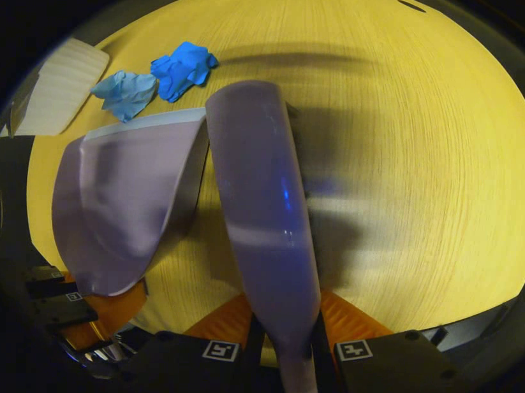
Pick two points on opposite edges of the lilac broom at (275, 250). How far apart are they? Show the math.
Real size ≈ 3.4 cm
Edge pixels: (235, 259), (312, 243)
Size in pixels = sqrt((312 - 235)^2 + (259 - 243)^2) = 79 px
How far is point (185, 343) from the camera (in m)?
0.067
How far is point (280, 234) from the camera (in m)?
0.082
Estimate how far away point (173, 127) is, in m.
0.129
